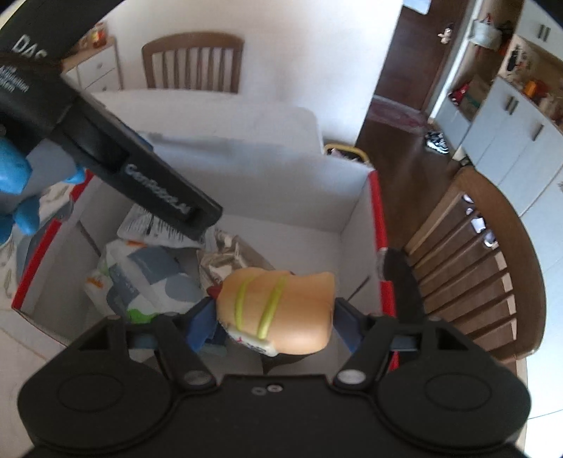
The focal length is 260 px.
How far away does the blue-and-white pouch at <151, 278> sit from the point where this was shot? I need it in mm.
about 198 mm

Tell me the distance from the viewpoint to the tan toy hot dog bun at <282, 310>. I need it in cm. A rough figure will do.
about 11 cm

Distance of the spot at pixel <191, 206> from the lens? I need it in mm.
about 109 mm

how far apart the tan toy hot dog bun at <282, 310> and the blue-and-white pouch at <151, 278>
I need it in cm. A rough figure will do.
about 13 cm

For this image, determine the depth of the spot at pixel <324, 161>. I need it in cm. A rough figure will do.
about 24 cm

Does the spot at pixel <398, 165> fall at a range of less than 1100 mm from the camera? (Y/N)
N

